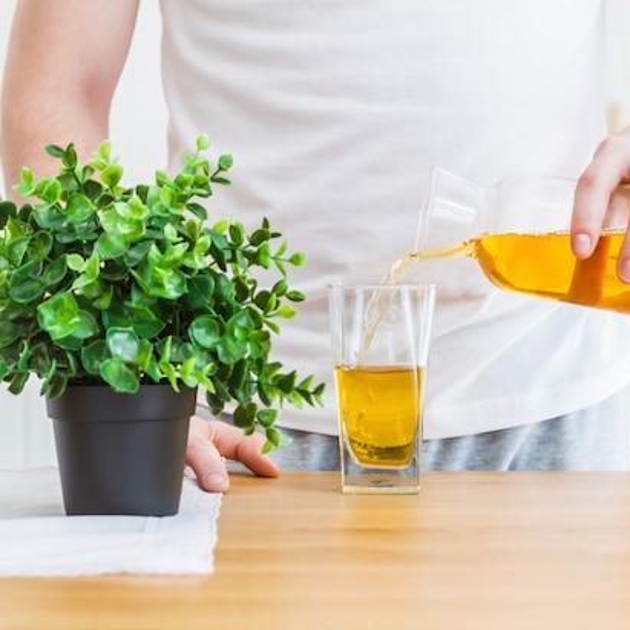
The distance from the black plant pot at x=121, y=448 to point x=318, y=29 is 0.65 m.
The camera sees the glass bottle at x=549, y=259 at a depth of 1.52 m.
The distance between the lens and the black plant pot at x=121, y=448 is 1.38 m.
As far as I can tell, the drinking glass at x=380, y=382 is 1.52 m from the camera.
Out of point x=135, y=517 and point x=318, y=29, the one further from the camera is point x=318, y=29.
Point x=532, y=135 sits 1.96 m from the camera.
Point x=11, y=244 lies at roughly 1.35 m from the camera.
